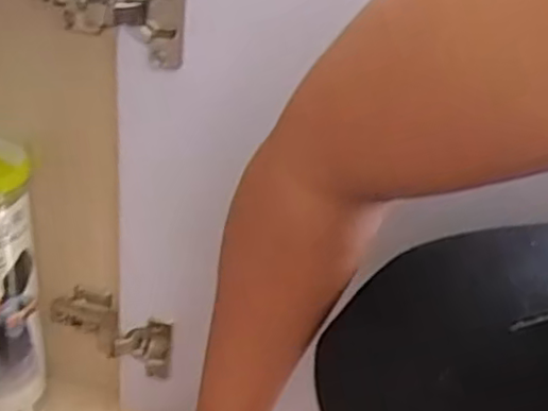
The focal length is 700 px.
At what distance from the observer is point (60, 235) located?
55.1 centimetres

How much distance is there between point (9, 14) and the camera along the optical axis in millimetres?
435

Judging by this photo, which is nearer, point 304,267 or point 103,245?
point 304,267

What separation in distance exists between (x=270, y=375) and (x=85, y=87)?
0.235 metres

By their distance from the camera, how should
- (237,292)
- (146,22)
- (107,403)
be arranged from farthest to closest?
(107,403)
(146,22)
(237,292)

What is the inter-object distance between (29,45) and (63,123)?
0.217 feet

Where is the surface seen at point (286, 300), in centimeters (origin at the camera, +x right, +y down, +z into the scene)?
(0.6, 5.0, 37.5)

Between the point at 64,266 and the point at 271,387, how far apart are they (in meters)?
0.237

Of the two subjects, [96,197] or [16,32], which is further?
[96,197]

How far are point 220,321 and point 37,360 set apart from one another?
0.694 ft

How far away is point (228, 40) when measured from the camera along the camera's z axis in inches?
17.17

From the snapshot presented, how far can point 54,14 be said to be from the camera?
440 mm

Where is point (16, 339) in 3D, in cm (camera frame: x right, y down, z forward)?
(-19.4, 10.1, 51.5)

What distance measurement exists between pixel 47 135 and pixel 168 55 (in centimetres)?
13.3

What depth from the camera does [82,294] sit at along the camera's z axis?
0.559m

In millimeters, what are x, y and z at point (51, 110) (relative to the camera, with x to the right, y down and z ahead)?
(-158, -67, 489)

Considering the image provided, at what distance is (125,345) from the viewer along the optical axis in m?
0.536

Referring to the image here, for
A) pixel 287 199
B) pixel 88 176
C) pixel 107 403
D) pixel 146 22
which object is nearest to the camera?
pixel 287 199

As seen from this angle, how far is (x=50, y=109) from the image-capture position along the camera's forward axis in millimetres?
488

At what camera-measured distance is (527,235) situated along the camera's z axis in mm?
376

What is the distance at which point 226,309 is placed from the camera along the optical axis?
39.1cm

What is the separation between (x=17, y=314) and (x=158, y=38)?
0.231 meters
